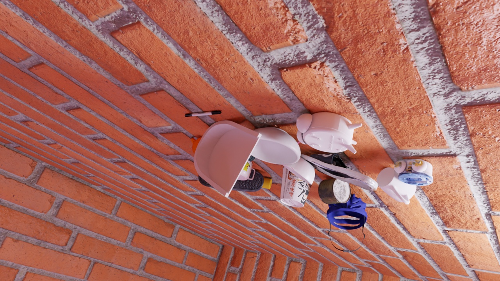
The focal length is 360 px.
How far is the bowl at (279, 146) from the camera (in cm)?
107.6
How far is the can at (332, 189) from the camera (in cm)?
126.8
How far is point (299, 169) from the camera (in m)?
1.133
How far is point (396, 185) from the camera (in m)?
1.030
